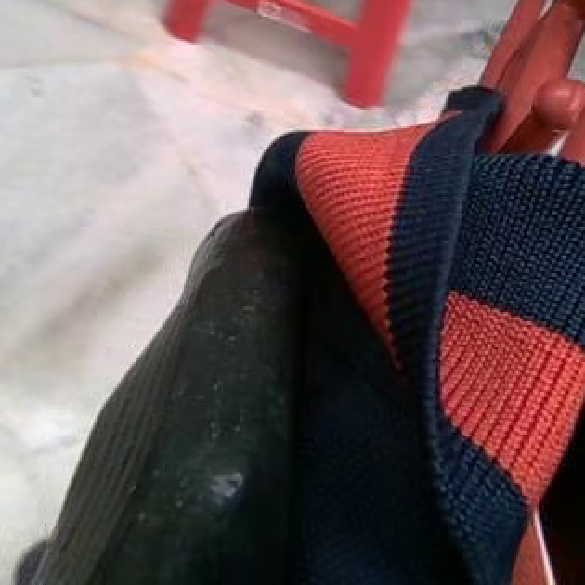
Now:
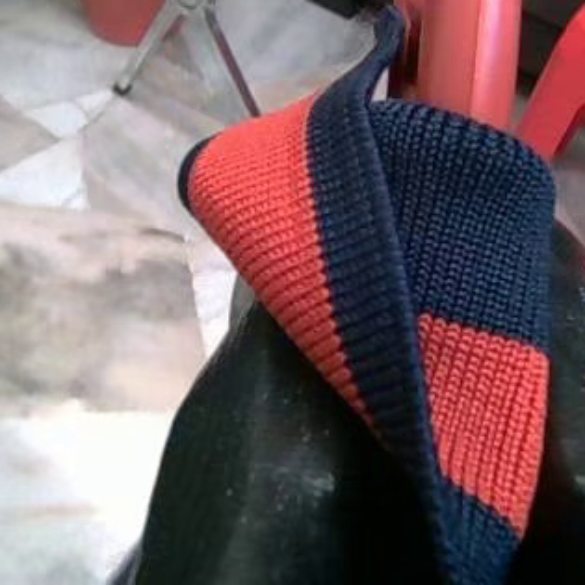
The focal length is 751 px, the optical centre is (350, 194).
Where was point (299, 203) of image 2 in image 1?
moved
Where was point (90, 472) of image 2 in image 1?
out of view
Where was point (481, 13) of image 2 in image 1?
moved
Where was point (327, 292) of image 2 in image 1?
moved
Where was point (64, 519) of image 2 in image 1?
out of view
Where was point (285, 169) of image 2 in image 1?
moved
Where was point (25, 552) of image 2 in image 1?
out of view
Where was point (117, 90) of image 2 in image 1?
out of view
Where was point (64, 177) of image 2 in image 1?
out of view
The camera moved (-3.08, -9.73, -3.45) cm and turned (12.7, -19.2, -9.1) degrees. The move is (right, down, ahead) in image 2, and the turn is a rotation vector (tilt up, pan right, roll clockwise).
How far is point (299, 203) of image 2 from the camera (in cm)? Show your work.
Match in image 1: it moved, so can't triangulate
Estimated depth ≈ 6.1 cm
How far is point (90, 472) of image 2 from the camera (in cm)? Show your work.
Match in image 1: out of view, so can't triangulate
Estimated depth ≈ 88.4 cm
